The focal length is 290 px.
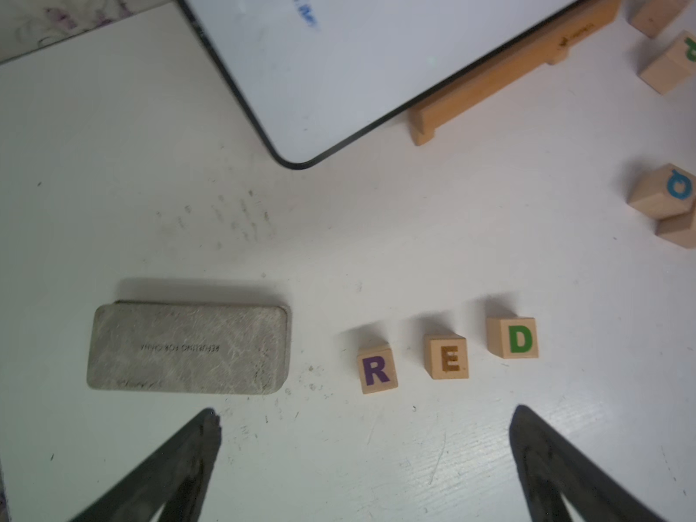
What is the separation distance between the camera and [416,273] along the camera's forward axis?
271 millimetres

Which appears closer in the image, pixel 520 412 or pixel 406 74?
pixel 520 412

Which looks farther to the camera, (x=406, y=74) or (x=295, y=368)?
(x=295, y=368)

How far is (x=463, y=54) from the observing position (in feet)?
0.733

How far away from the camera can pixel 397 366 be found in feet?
0.865

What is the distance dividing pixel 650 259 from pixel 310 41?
0.332 meters

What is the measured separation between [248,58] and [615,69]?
347 millimetres

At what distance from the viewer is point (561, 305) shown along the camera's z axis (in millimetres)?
254

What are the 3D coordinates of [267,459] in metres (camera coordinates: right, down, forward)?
(-0.070, 0.164, 0.266)

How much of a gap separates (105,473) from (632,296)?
0.498 metres

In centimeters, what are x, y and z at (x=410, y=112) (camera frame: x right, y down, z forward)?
(5.4, -11.8, 24.3)

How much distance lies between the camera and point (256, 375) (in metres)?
0.241

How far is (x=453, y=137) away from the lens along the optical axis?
0.281 metres

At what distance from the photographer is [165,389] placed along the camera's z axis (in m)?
0.247

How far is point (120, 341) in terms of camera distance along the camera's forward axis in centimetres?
25.6

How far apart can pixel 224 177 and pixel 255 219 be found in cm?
5.3

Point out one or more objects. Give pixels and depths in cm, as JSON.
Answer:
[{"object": "flat grey felt eraser", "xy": [188, 347], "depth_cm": 25.0}, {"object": "smooth white table", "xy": [404, 474], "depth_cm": 25.2}]

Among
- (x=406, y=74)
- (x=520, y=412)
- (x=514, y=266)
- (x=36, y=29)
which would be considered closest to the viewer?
(x=520, y=412)
